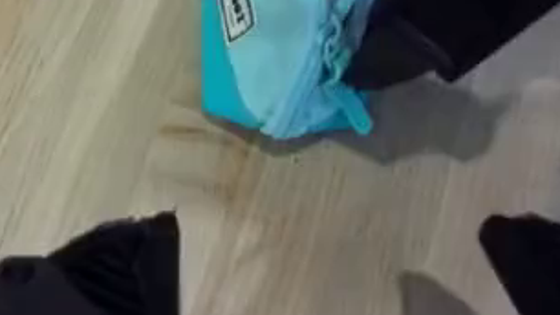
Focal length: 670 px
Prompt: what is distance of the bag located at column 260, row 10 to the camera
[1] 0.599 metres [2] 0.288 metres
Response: 2

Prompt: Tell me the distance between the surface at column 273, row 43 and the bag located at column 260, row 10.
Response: 0.016 metres

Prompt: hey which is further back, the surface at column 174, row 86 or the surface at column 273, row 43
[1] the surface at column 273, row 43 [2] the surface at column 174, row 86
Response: 2

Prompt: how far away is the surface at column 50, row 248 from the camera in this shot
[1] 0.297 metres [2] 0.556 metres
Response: 1

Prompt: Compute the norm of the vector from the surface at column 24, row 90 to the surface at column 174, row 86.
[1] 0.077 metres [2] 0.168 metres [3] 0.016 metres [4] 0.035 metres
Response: 1

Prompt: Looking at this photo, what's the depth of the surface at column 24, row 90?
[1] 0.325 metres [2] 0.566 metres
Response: 1

